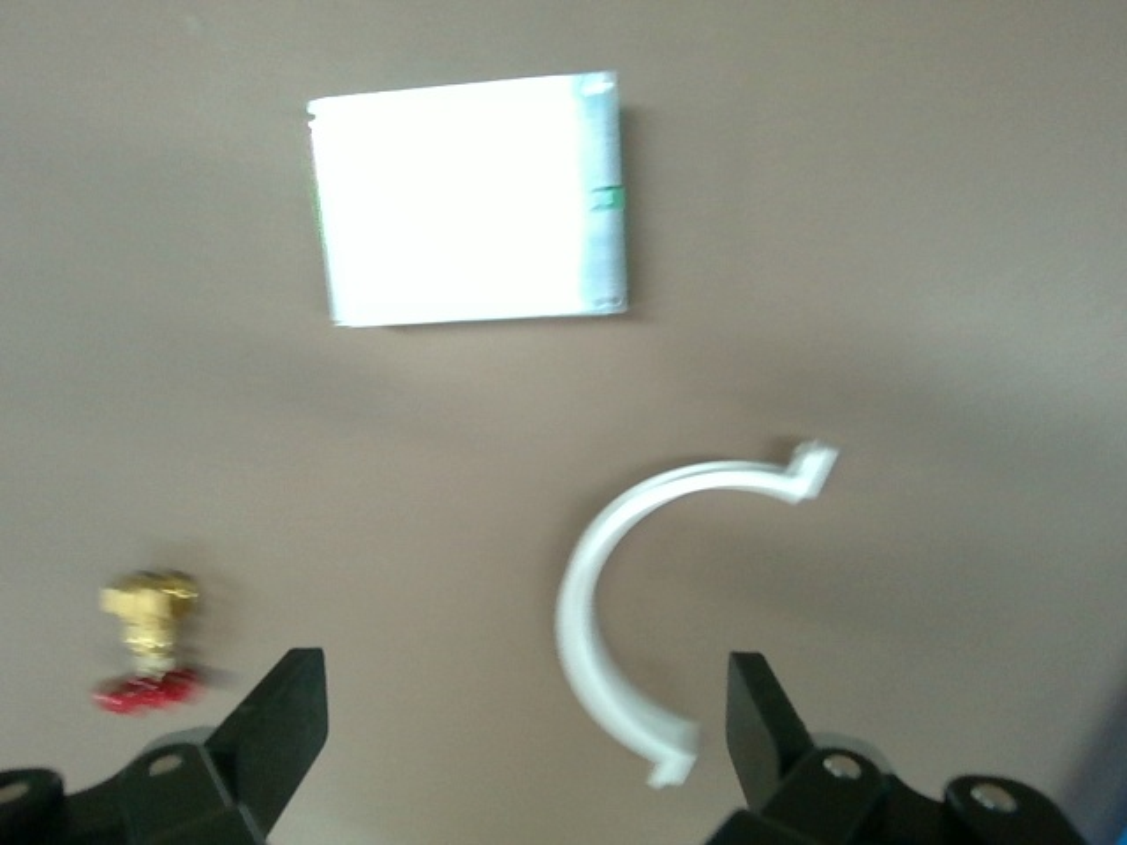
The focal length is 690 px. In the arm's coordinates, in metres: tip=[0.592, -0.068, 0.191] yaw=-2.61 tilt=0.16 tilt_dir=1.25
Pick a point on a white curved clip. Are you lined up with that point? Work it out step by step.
White curved clip: pixel (636, 720)
Spot straight below the gripper: (595, 476)
Offset right in the image ~ 0.022 m
Offset up in the image ~ -0.132 m
Image right, in the arm's axes = (cos(yaw), sin(yaw)) = (cos(-2.61), sin(-2.61)) = (-0.862, -0.507)
Image up, in the arm's axes = (-sin(yaw), cos(yaw)) = (0.507, -0.862)
Move = offset right * image right + offset up * image up = 0.022 * (-0.862, -0.507) + (-0.132) * (0.507, -0.862) = (-0.086, 0.103) m
New position = tip + move = (0.592, -0.068) + (-0.086, 0.103) = (0.506, 0.035) m
Distance to move = sqrt((-0.086)**2 + 0.103**2) = 0.134 m
Lined up (within 0.02 m)? 0.134 >= 0.02, so no
